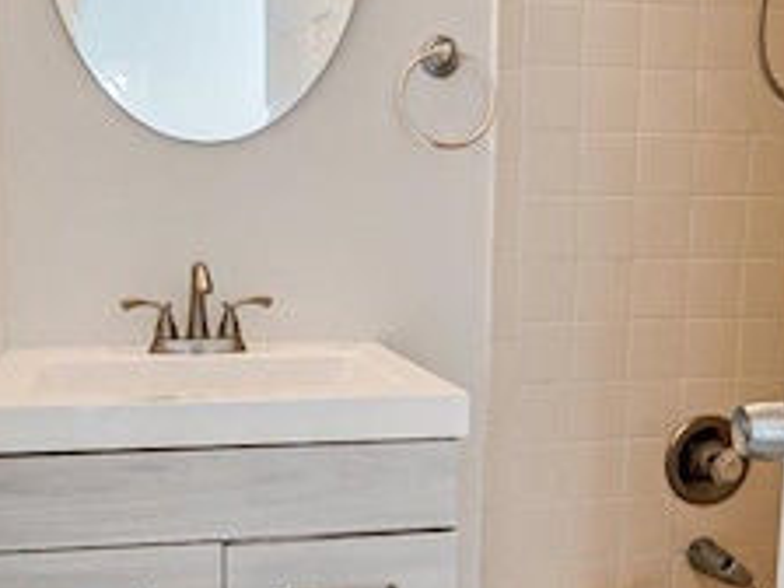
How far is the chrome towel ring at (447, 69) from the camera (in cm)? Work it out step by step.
Edges: (445, 33), (445, 152)
Actual size ≈ 20.5 cm
Apparent size = 152 - 33 = 119 px
Focal length ≈ 1000 px
Distance from the camera = focal length * actual size / apparent size = 1000 * 20.5 / 119 = 172.3 cm
